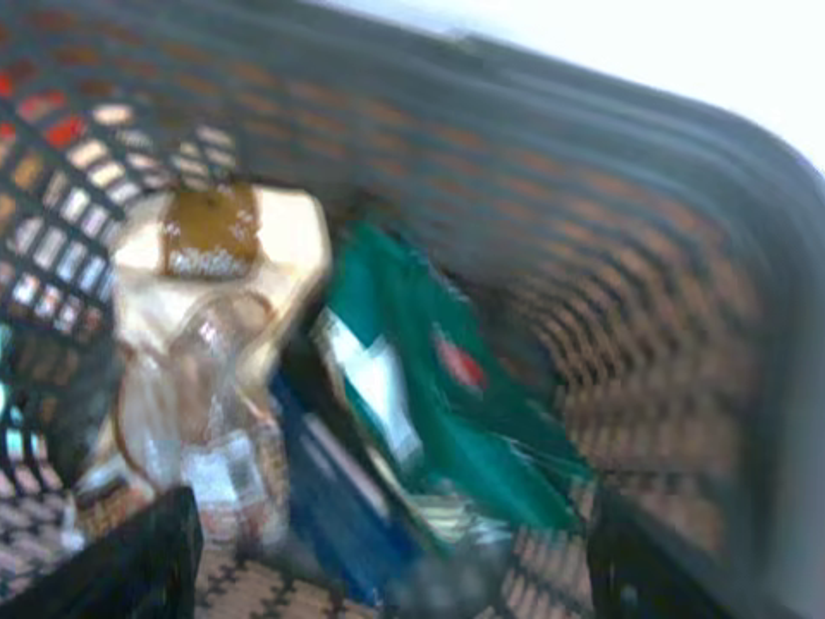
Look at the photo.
Measured along its longest side, the green packet at (466, 439) is about 172 millimetres.
The basket at (647, 243) lies at roughly 275 millimetres from the camera.
